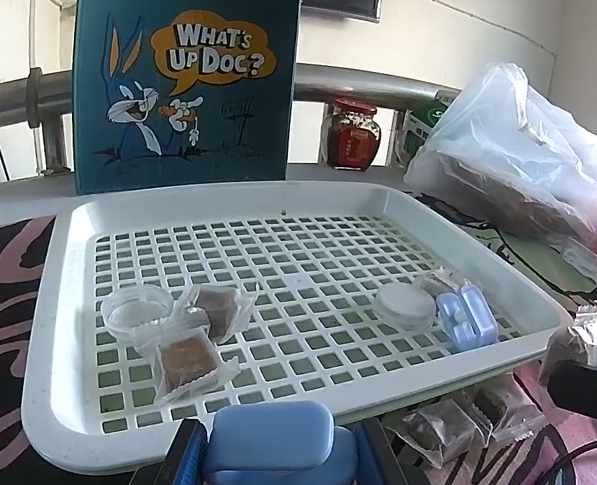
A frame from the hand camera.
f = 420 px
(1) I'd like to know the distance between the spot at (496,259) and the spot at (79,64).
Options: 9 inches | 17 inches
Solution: 17 inches
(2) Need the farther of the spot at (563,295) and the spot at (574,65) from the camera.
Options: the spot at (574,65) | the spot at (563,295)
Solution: the spot at (574,65)
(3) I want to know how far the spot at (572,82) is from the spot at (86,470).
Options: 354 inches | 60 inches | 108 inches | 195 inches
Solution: 108 inches
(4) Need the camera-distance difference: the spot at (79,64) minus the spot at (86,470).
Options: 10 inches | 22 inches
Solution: 10 inches
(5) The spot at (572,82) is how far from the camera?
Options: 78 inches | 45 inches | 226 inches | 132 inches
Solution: 78 inches
